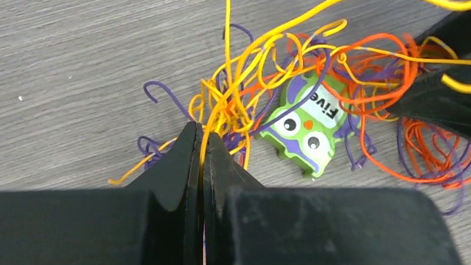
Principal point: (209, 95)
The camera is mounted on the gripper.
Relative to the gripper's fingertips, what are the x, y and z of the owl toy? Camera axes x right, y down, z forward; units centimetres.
(6.6, 0.5, 7.7)

